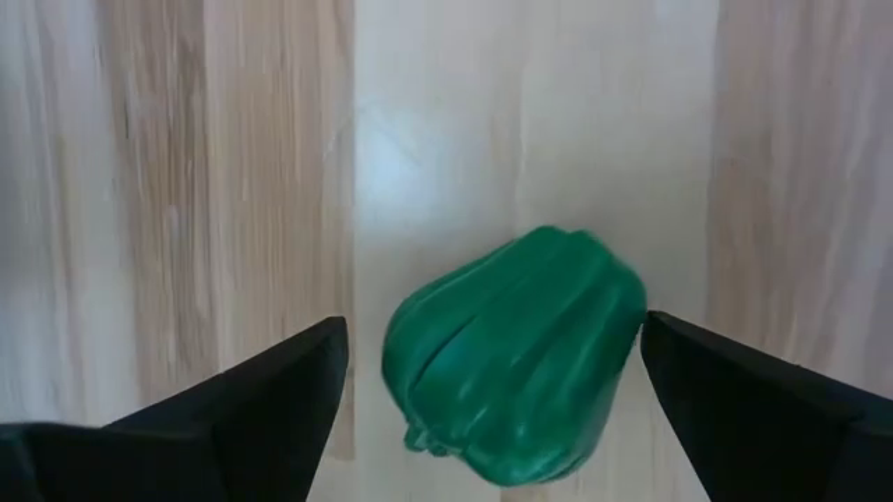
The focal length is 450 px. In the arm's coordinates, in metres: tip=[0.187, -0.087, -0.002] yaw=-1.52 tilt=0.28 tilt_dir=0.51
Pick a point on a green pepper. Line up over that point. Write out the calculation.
Green pepper: at (514, 357)
Where the gripper would land: (492, 334)
Offset right in the image ~ 0.005 m
Offset up in the image ~ 0.002 m
Image right, in the arm's axes = (cos(yaw), sin(yaw)) = (cos(-1.52), sin(-1.52)) = (0.051, -0.999)
Image up, in the arm's axes = (-sin(yaw), cos(yaw)) = (0.999, 0.051)
Move = offset right * image right + offset up * image up = 0.005 * (0.051, -0.999) + 0.002 * (0.999, 0.051) = (0.002, -0.005) m
New position = tip + move = (0.187, -0.087) + (0.002, -0.005) = (0.189, -0.092) m
Length of the move = sqrt(0.002**2 + (-0.005)**2) = 0.005 m
Lined up before the move (within 0.02 m)? 0.005 < 0.02, so yes
